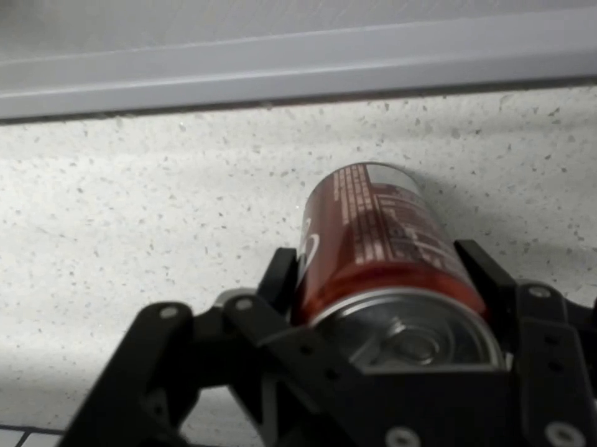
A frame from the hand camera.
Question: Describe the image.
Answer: A black robotic gripper holds a red soda can with a silver top over a white speckled surface, with a grey ledge or edge along the far side.

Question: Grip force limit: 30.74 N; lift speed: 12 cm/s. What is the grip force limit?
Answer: 30.74 N

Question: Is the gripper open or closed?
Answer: It is partly open, with its fingers closed around a can.

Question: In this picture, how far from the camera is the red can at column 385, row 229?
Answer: 5.5 in

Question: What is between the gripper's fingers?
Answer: A red can

